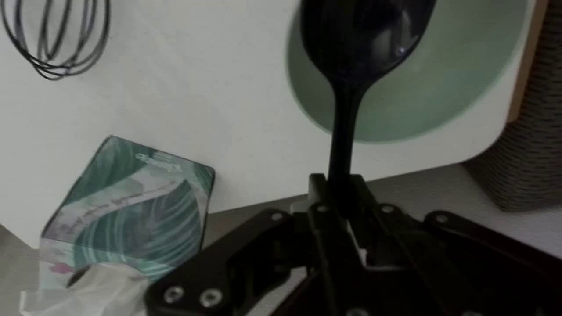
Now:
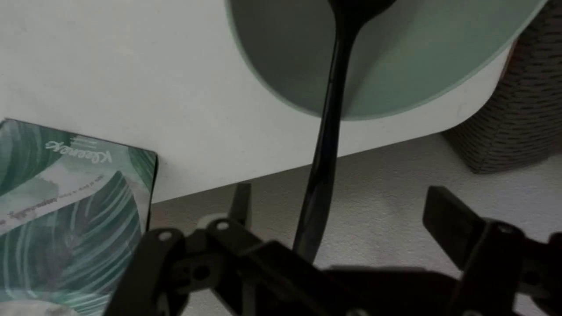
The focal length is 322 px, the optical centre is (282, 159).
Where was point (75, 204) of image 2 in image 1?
[155, 199]
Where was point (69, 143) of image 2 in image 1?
[152, 156]
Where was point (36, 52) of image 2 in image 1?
[141, 87]
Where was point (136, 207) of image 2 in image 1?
[198, 207]
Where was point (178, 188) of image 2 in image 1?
[227, 202]
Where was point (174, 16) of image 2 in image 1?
[240, 62]
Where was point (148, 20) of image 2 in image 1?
[221, 65]
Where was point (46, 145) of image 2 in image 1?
[136, 156]
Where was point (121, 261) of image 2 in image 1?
[186, 244]
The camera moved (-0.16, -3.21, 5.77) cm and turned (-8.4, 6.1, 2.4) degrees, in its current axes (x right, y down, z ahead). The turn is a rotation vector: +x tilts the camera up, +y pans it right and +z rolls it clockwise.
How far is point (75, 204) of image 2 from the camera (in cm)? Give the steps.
In image 1: (155, 199)
Lens distortion: small
With the camera's turn undone = (155, 199) rotated by (8.4, -6.1, -2.4) degrees = (116, 159)
Disparity in y = 159 - 204 = -45 px
Pixels from centre = 159 - 159 = 0 px
Depth = (focal length * move down - pixels from centre * move ahead) / disparity = (322 * (-3.21) - 0 * 5.77) / (-45) = (-1033.62 - 0) / (-45) = -1033.62 / (-45) = 23.0 cm
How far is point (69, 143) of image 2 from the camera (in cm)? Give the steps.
In image 1: (152, 156)
Lens distortion: small
With the camera's turn undone = (152, 156) rotated by (8.4, -6.1, -2.4) degrees = (107, 114)
Disparity in x = 107 - 69 = 38 px
Pixels from centre = 107 - 282 = -175 px
Depth = (focal length * move right - pixels from centre * move ahead) / disparity = (322 * (-0.16) - (-175) * 5.77) / 38 = (-51.52 - (-1009.75)) / 38 = 958.23 / 38 = 25.2 cm
